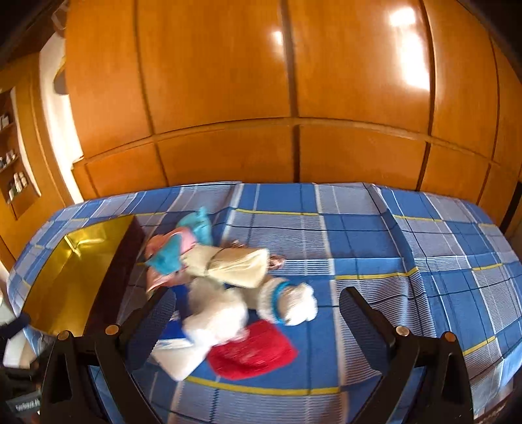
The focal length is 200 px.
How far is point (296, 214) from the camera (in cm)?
38.4
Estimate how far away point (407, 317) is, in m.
0.189
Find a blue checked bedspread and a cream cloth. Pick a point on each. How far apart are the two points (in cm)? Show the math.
Blue checked bedspread: pixel (345, 231), depth: about 33.8 cm
Cream cloth: pixel (241, 267), depth: about 21.6 cm
Difference across the image: about 17.9 cm
Depth difference = 33.8 - 21.6 = 12.2 cm
Distance = sqrt(difference across the image^2 + depth difference^2) = sqrt(17.9^2 + 12.2^2) = 21.7 cm
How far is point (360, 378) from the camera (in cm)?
14.4
